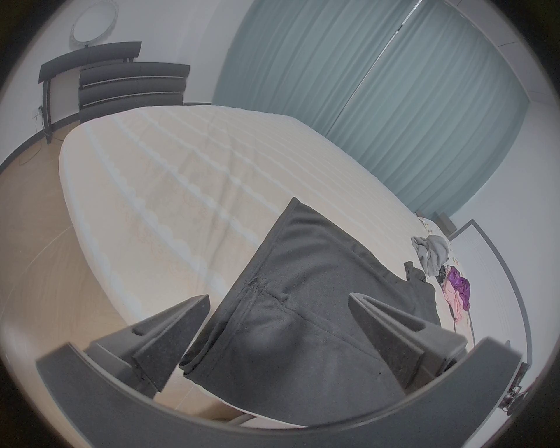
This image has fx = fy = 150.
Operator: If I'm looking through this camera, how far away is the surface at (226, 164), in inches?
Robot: 10.9 inches
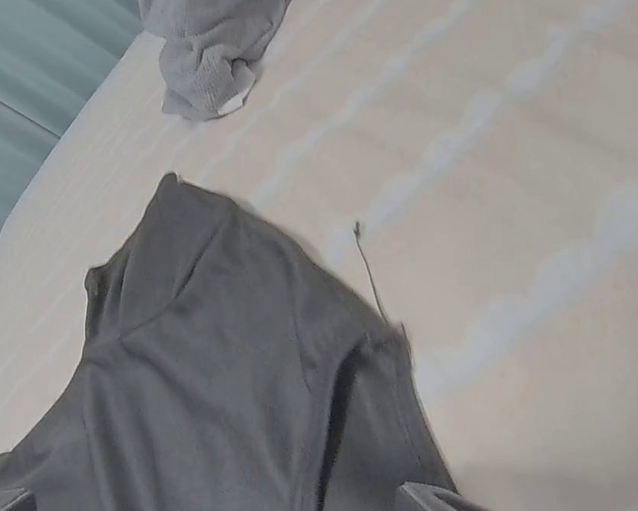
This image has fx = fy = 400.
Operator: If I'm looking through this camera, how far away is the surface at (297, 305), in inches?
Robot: 6.9 inches
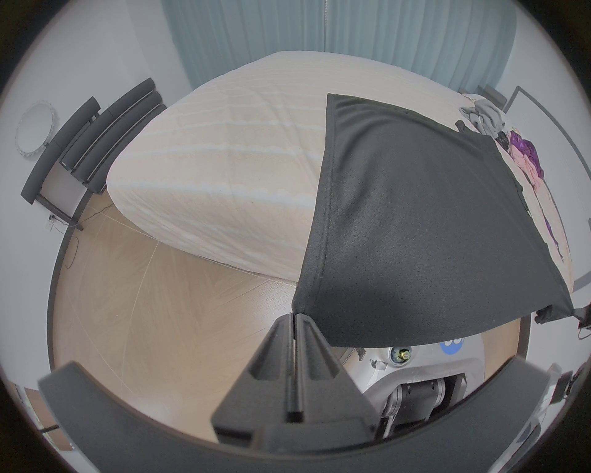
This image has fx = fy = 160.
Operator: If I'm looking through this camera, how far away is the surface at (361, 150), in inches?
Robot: 7.3 inches
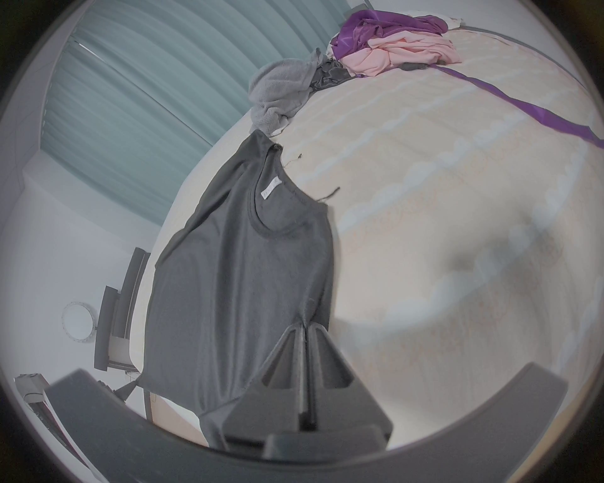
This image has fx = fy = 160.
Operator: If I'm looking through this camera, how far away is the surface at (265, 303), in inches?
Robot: 5.0 inches
